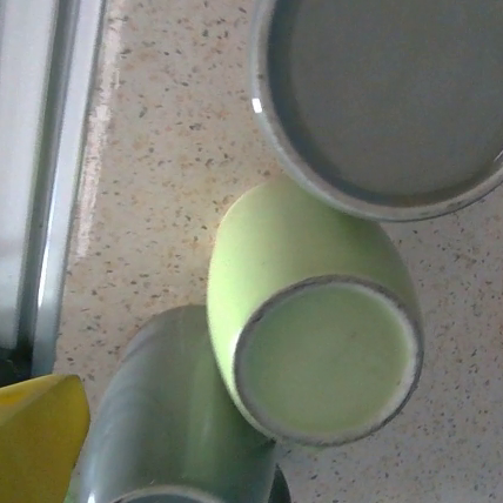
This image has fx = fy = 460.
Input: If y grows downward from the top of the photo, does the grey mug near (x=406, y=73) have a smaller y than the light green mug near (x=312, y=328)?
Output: yes
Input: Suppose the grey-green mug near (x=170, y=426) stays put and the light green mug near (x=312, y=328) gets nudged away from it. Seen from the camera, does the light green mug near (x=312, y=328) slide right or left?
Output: right
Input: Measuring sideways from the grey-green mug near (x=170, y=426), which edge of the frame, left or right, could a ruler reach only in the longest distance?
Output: right
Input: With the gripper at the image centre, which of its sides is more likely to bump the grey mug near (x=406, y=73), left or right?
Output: right
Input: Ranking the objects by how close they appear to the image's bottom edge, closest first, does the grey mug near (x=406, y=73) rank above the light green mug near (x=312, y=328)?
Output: no
